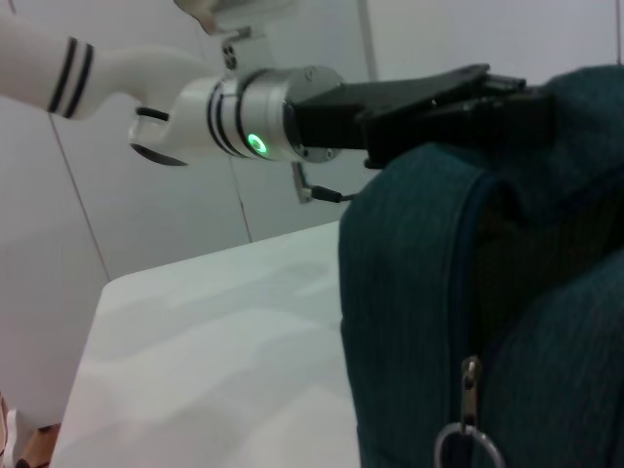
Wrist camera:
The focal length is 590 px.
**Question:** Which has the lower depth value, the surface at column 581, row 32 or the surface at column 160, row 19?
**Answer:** the surface at column 581, row 32

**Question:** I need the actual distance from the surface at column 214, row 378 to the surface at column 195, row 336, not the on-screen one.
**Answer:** 0.087 meters

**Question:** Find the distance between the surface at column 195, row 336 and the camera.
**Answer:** 0.594 meters

